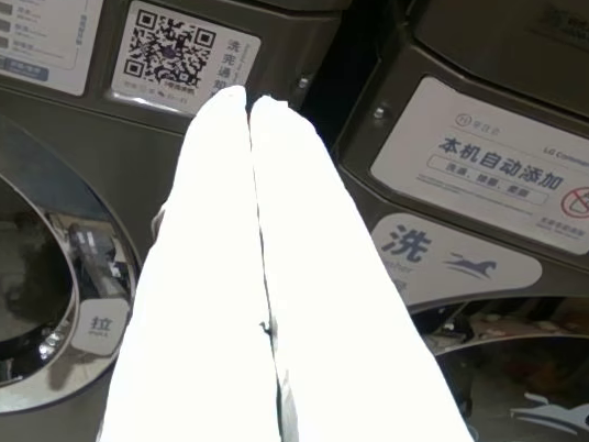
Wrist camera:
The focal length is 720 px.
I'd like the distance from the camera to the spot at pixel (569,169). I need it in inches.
Roughly 23.4 inches.
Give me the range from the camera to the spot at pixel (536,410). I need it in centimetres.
It's roughly 85.5 centimetres from the lens.
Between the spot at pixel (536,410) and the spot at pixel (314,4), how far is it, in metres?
It's about 0.551 metres.
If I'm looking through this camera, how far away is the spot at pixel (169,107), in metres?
Estimated at 0.578 metres.
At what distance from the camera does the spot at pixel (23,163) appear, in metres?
Its depth is about 0.625 metres.
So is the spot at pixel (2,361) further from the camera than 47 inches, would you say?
No.
